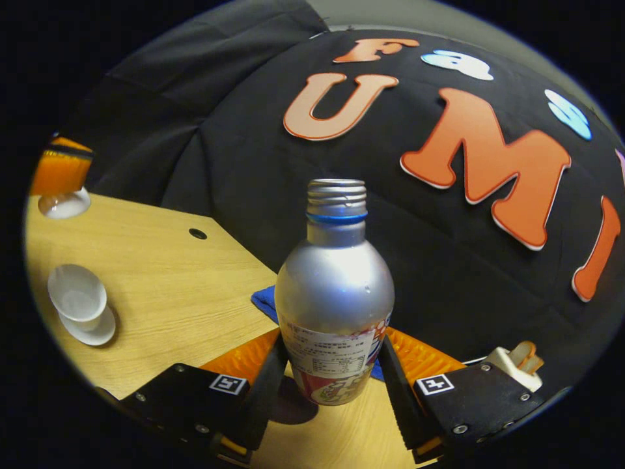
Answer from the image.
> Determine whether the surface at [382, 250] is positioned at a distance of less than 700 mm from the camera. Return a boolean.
true
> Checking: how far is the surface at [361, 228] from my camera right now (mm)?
82 mm
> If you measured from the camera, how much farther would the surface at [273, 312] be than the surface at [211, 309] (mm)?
48 mm
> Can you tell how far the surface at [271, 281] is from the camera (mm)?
431 mm
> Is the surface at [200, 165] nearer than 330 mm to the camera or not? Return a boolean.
false
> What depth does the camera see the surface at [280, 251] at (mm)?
494 mm
